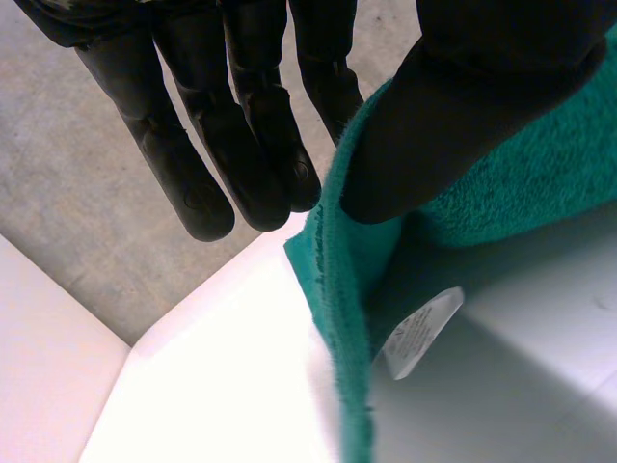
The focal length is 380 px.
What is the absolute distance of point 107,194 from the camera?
1.921 ft

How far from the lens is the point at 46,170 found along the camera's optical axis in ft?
1.839

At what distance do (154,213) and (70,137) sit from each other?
0.161 meters

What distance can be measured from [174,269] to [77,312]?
15.6 cm

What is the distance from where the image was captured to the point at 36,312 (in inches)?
20.01

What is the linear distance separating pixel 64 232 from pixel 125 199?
0.108m

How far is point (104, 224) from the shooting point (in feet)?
1.951

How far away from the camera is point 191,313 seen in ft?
1.768

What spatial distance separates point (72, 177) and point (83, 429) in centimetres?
35.4

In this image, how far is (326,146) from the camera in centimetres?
64.0

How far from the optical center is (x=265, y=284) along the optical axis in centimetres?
42.6

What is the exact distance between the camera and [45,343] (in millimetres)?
483

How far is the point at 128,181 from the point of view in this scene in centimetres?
58.8

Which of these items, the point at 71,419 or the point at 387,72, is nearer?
the point at 71,419

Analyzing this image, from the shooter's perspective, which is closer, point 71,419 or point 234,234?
point 71,419

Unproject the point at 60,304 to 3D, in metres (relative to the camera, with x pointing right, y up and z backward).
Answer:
(-0.371, -0.104, -0.558)

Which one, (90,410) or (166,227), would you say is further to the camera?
(166,227)

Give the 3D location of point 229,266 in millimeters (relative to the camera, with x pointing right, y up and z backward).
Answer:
(-128, -51, -609)

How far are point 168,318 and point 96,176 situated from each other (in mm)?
248

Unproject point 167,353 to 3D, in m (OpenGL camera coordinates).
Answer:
(-0.177, -0.148, -0.468)

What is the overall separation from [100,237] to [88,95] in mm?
215
